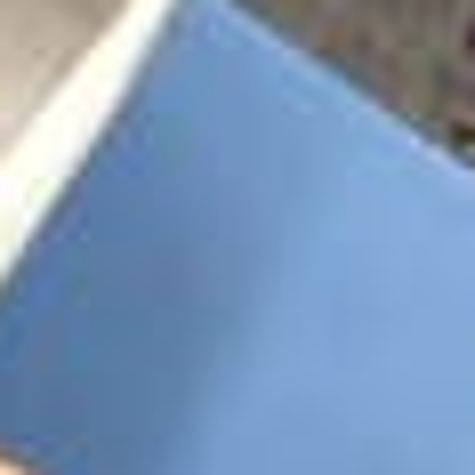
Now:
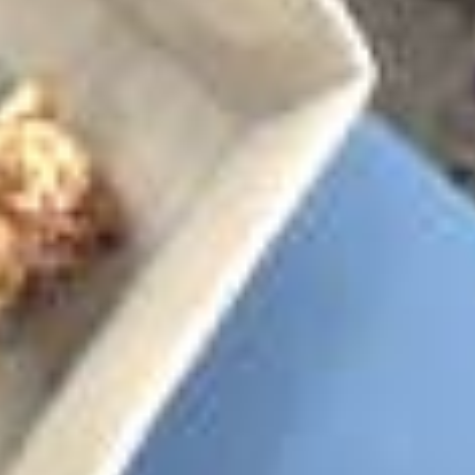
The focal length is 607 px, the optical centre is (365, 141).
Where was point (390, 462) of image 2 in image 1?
[340, 421]
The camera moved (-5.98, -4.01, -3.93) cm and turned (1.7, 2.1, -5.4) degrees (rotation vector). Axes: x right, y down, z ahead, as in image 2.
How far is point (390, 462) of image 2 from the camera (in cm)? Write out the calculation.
Same point in image 1: (340, 421)
Lens distortion: too large to triangulate
Depth by eye: about 37.4 cm
